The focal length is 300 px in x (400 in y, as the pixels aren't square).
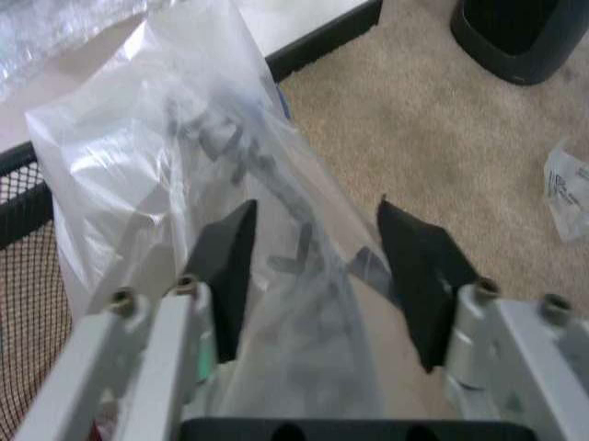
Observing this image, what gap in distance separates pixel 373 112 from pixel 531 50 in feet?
1.026

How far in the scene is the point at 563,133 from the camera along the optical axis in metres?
0.553

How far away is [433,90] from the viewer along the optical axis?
588 mm

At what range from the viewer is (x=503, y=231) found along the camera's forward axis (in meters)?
0.459

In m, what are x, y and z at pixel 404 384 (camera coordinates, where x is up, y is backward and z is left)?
(-0.149, -0.366, -0.137)

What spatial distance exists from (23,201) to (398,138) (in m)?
0.569

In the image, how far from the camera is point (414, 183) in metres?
0.494

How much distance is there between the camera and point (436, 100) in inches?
22.71

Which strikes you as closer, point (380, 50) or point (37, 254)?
point (37, 254)

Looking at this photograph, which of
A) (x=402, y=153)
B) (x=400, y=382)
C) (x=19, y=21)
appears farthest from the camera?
(x=402, y=153)

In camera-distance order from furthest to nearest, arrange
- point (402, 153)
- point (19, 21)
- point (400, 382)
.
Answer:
point (402, 153)
point (400, 382)
point (19, 21)

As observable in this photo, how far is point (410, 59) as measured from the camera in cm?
62.4

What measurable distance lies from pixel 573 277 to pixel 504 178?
0.143 meters

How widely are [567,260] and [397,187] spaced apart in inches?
10.06

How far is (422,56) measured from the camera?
0.630m

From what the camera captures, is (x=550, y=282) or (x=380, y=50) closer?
(x=550, y=282)

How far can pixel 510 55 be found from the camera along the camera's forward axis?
57.8cm

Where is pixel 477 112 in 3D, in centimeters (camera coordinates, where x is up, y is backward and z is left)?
(15.7, -56.6, -35.0)

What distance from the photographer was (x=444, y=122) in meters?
0.552

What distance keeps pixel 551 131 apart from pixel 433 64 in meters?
0.233

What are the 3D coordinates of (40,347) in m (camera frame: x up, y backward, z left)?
(-0.116, -0.367, 0.313)

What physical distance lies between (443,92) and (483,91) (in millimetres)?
84

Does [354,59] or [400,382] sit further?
[354,59]
